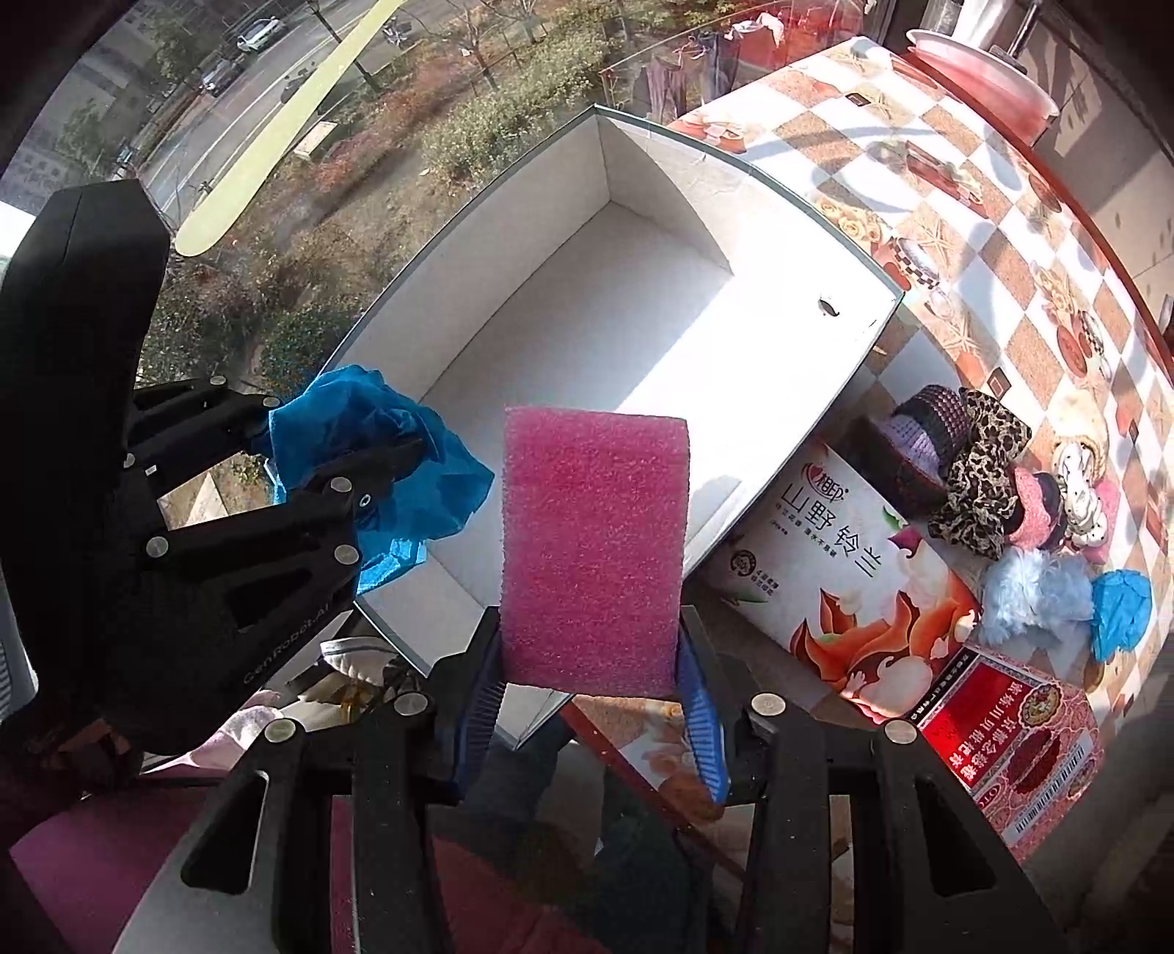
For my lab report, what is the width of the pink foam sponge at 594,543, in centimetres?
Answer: 4.2
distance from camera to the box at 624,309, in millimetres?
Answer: 279
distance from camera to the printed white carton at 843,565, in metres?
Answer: 0.192
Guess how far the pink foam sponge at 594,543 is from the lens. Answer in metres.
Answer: 0.103
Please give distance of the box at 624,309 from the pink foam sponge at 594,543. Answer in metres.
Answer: 0.224
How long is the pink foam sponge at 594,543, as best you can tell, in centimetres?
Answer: 6.9
